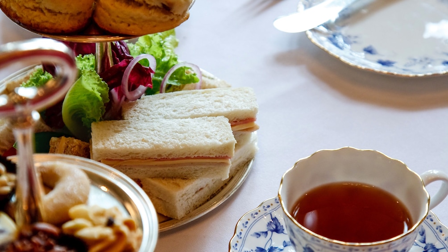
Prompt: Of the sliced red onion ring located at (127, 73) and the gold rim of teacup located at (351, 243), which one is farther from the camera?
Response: The sliced red onion ring is the farther one.

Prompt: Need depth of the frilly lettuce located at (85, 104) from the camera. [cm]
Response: 50.0 centimetres.

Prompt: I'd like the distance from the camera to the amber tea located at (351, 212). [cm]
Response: Depth: 44.1 centimetres.

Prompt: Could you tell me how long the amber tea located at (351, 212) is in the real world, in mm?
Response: I make the amber tea located at (351, 212) about 74 millimetres.

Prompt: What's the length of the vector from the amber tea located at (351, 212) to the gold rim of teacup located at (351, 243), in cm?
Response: Looks like 5.0 centimetres.

